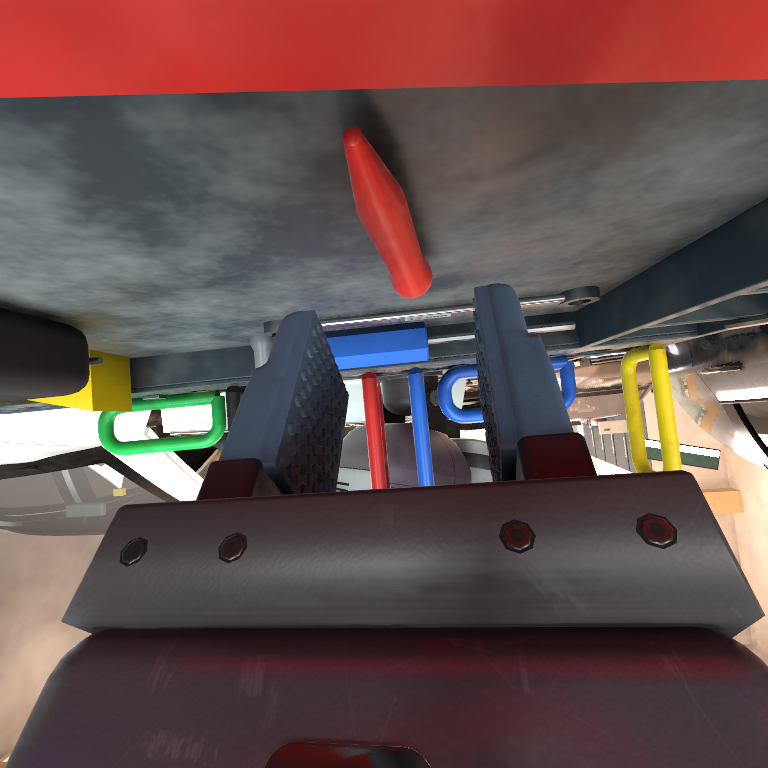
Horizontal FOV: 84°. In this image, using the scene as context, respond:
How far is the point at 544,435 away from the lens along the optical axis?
7.6cm

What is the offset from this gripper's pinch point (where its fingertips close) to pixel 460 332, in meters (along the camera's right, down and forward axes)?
(0.056, -0.031, 0.215)

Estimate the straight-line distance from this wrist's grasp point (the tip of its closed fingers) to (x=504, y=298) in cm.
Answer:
3.6

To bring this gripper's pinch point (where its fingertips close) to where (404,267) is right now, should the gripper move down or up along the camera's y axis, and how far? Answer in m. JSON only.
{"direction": "up", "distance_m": 0.030}

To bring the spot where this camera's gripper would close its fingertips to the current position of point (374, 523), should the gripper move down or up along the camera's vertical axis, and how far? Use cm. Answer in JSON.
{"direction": "down", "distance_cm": 3.2}

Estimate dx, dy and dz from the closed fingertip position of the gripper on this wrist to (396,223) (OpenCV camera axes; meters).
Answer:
(-0.003, -0.033, -0.015)

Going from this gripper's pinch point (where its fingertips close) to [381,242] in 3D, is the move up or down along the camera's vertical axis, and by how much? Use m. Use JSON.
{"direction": "up", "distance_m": 0.031}

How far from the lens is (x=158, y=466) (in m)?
1.493

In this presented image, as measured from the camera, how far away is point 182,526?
0.072 meters

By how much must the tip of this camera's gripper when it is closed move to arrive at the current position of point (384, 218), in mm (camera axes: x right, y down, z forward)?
(-6, -32, -19)

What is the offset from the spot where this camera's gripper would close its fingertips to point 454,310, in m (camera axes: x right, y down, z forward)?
(0.040, -0.036, 0.145)

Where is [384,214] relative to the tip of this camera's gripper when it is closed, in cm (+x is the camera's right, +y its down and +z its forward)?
(-0.6, -3.3, -2.0)

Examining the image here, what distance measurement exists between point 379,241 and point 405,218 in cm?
1.1

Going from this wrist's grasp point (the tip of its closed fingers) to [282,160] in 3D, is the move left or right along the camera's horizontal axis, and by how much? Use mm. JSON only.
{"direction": "left", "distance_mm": 31}

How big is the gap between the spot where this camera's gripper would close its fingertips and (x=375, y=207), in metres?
0.042

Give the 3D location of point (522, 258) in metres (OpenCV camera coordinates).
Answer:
(0.065, -0.059, 0.201)

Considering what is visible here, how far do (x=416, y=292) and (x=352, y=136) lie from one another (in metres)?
0.095

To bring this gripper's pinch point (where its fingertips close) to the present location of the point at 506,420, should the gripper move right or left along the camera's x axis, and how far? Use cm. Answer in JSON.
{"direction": "right", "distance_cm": 1.8}

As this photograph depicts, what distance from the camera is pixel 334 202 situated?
0.131 m
